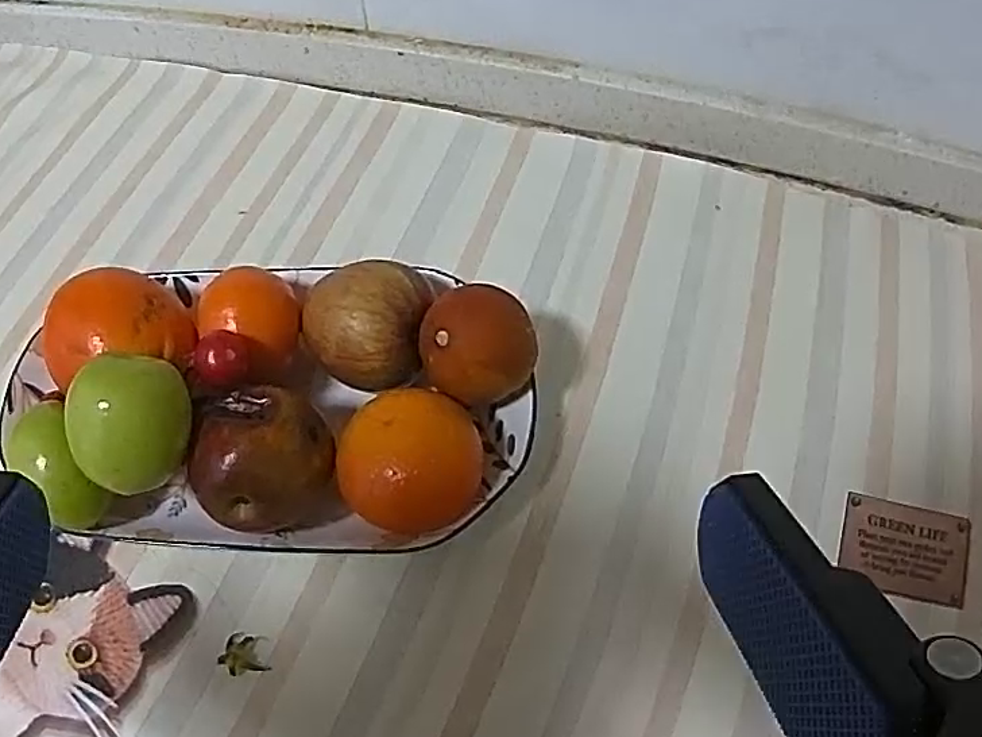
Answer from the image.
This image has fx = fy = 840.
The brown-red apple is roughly 6 centimeters across.
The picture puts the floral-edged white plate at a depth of 38 centimeters.
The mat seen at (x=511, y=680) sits 32 centimeters from the camera.
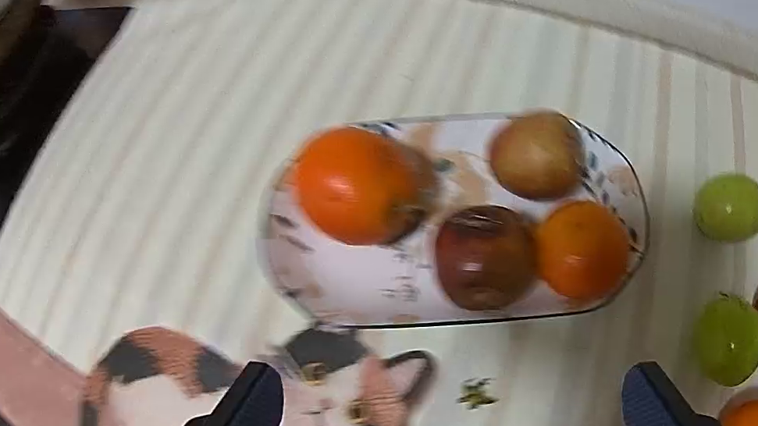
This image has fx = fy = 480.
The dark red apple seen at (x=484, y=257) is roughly 6 centimeters across.
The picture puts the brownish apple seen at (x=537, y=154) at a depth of 31 centimeters.
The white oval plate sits 33 centimeters from the camera.
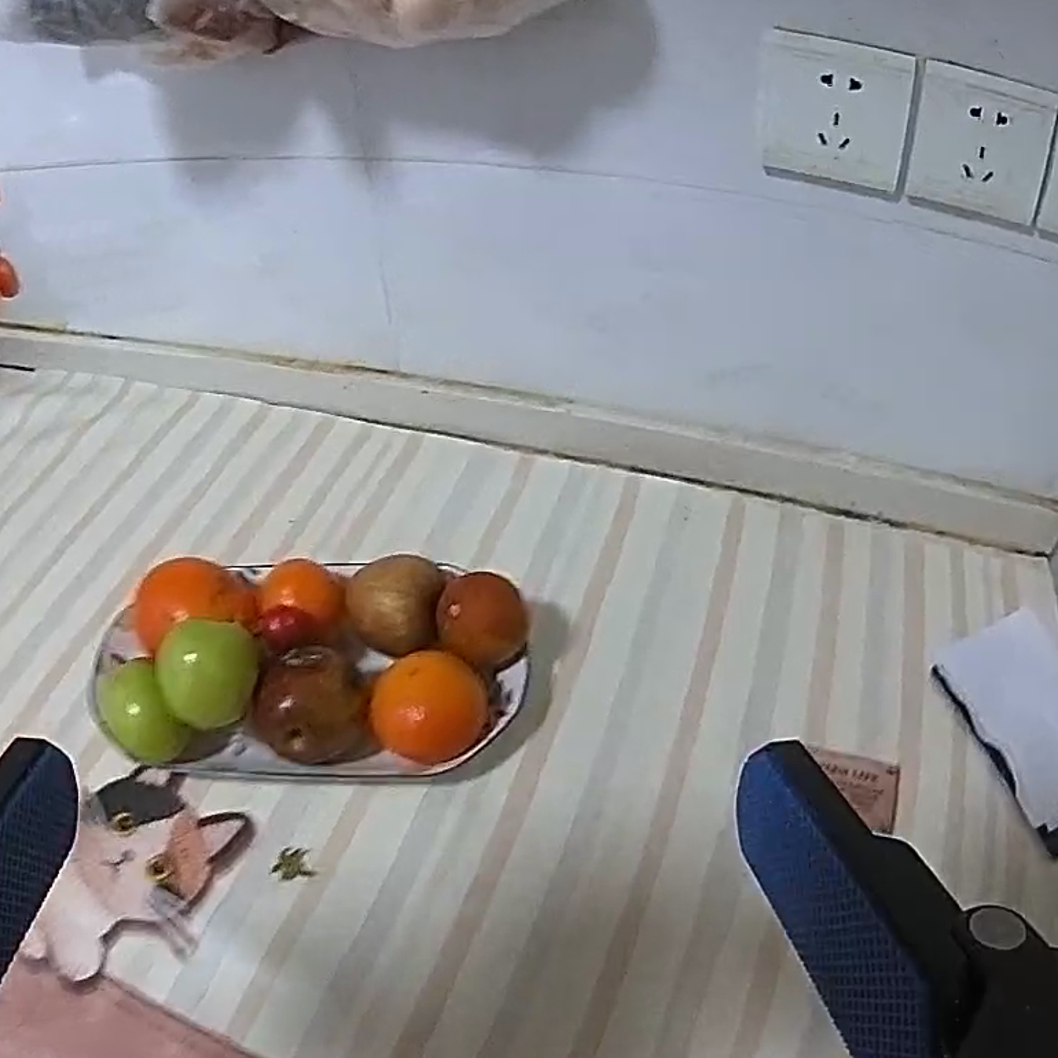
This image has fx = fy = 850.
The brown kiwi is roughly 5 centimeters across.
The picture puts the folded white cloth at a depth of 41 centimeters.
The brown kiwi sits 49 centimeters from the camera.
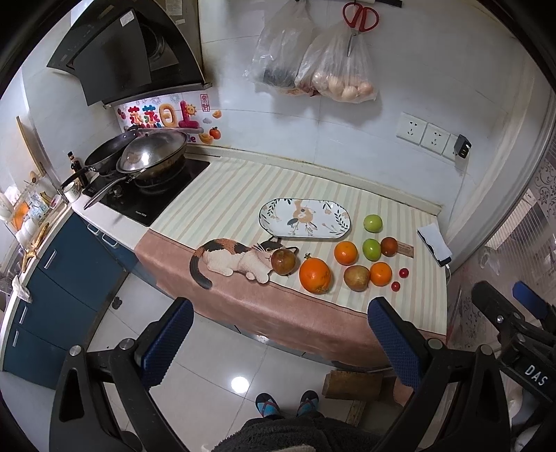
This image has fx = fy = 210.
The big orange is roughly 9 centimeters across.
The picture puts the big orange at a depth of 47 centimeters.
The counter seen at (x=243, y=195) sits 73 centimeters from the camera.
